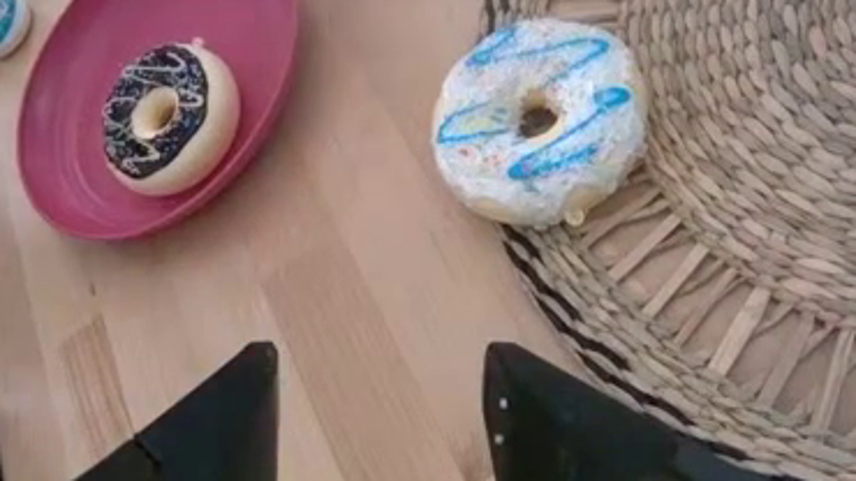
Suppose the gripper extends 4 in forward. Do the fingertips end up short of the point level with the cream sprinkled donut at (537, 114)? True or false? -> true
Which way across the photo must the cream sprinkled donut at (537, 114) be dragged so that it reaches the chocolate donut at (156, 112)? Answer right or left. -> left
